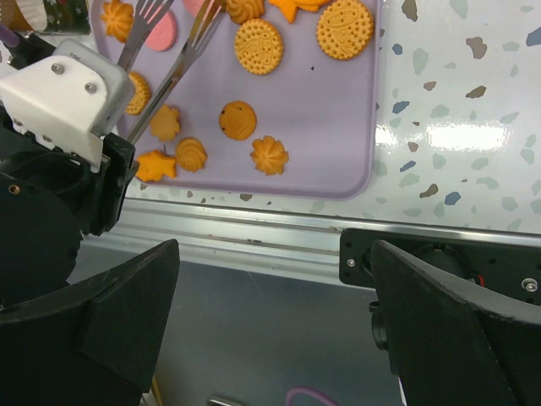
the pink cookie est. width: 27 mm
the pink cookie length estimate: 39 mm
